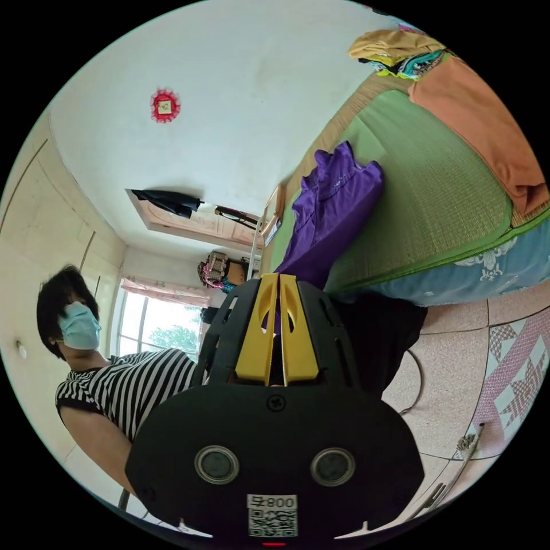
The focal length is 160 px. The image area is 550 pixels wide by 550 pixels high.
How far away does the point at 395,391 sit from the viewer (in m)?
0.63

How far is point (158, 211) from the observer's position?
1910 millimetres

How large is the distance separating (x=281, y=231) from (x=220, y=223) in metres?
1.40

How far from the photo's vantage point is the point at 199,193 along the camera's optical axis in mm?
1465

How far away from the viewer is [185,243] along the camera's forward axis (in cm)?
266.9

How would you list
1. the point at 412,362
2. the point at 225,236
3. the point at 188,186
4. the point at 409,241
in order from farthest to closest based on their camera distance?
the point at 225,236 > the point at 188,186 > the point at 412,362 > the point at 409,241

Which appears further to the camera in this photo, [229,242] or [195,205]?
[229,242]

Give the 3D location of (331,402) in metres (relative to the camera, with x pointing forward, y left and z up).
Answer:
(0.044, -0.018, -0.043)

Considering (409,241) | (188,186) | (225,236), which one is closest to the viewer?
(409,241)

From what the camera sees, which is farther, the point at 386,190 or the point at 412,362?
the point at 412,362

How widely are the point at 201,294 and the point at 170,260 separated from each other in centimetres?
110.2

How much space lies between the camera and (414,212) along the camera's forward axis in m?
0.27

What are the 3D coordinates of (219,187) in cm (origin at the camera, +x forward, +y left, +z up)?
(137.4, 58.5, 90.7)

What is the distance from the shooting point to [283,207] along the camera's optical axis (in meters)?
1.19

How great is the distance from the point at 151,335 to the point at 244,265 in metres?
2.87

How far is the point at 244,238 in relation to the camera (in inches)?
101.05

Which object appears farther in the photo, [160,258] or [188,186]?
[160,258]

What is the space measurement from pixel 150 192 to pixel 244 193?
1144 millimetres

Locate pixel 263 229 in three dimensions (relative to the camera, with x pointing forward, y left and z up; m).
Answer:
(1.410, 0.133, 0.449)

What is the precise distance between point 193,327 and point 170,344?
75.3 centimetres

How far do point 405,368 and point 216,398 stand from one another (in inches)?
40.52

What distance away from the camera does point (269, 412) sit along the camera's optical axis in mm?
42

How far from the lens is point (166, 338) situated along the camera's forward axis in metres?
3.11
